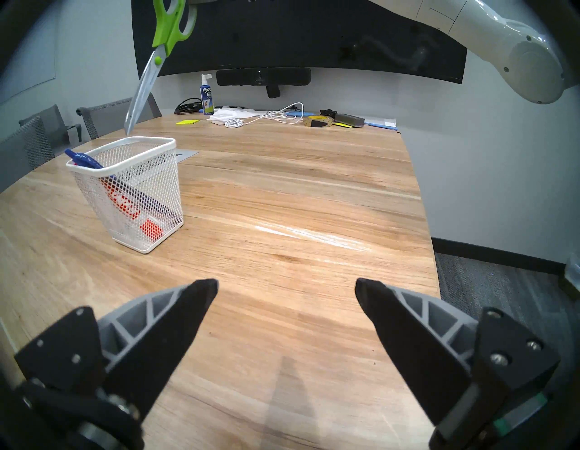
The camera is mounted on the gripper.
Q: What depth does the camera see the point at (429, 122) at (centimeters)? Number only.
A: 96.1
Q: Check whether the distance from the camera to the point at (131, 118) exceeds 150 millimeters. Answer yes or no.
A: yes
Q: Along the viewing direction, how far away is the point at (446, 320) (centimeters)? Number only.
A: 6.9
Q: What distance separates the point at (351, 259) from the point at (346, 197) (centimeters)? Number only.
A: 14.2
